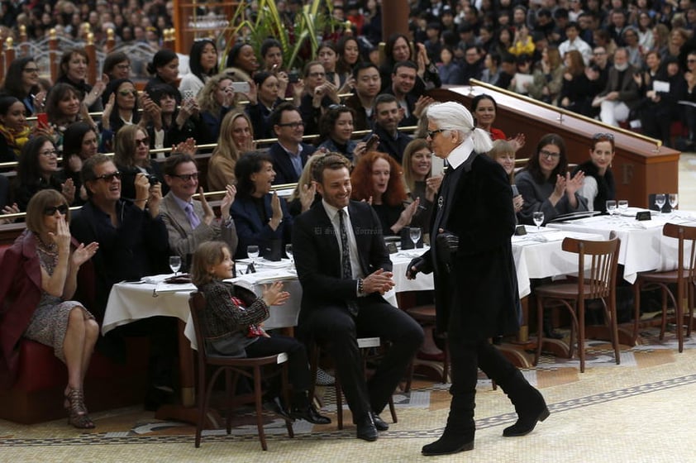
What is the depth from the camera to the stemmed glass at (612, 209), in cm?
1762.5
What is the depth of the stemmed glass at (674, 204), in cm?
1754.7
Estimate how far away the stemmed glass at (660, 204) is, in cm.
1742.2
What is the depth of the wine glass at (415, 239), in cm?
1485.2
